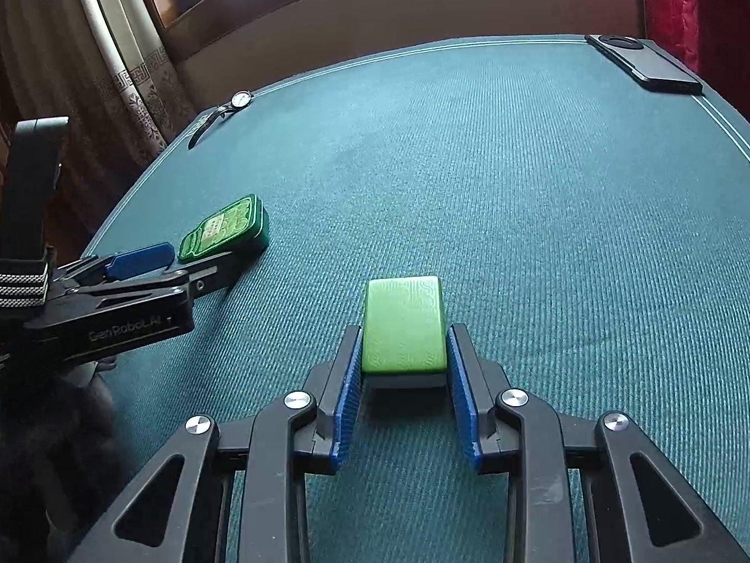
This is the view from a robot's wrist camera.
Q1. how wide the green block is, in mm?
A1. I'd say 29 mm.

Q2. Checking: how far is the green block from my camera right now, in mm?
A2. It's roughly 115 mm from the lens.

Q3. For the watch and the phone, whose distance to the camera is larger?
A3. I think the watch.

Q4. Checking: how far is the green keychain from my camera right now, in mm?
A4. Approximately 187 mm.

